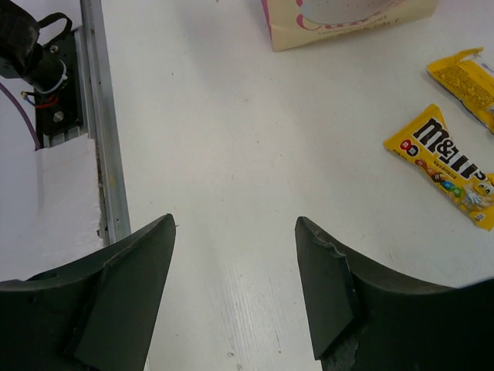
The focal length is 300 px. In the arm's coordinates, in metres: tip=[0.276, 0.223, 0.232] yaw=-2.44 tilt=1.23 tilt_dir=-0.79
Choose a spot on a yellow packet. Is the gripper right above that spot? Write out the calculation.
Yellow packet: at (424, 142)
Spot straight below the gripper: (282, 265)
Error right in the picture: about 0.158 m
Error up in the picture: about 0.118 m
Picture right, in the arm's axes = (cos(yaw), sin(yaw)) = (cos(-2.44), sin(-2.44)) = (-0.764, -0.645)
Picture up, in the arm's axes = (-sin(yaw), cos(yaw)) = (0.645, -0.764)
Move = error right * picture right + error up * picture up = 0.158 * (-0.764, -0.645) + 0.118 * (0.645, -0.764) = (-0.045, -0.192) m
Target = tip + move = (0.276, 0.223) + (-0.045, -0.192) = (0.231, 0.031) m
Length of the move = sqrt((-0.045)^2 + (-0.192)^2) = 0.197 m
Lined up (within 0.02 m)? 0.197 >= 0.02, so no
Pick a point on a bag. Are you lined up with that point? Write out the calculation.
Bag: at (297, 22)
Spot straight below the gripper: (282, 265)
Error right in the picture: about 0.036 m
Error up in the picture: about 0.283 m
Picture right, in the arm's axes = (cos(yaw), sin(yaw)) = (cos(-2.44), sin(-2.44)) = (-0.764, -0.645)
Picture up, in the arm's axes = (-sin(yaw), cos(yaw)) = (0.645, -0.764)
Move = error right * picture right + error up * picture up = 0.036 * (-0.764, -0.645) + 0.283 * (0.645, -0.764) = (0.155, -0.239) m
Target = tip + move = (0.276, 0.223) + (0.155, -0.239) = (0.431, -0.016) m
Length of the move = sqrt(0.155^2 + (-0.239)^2) = 0.285 m
Lined up (within 0.02 m)? 0.285 >= 0.02, so no
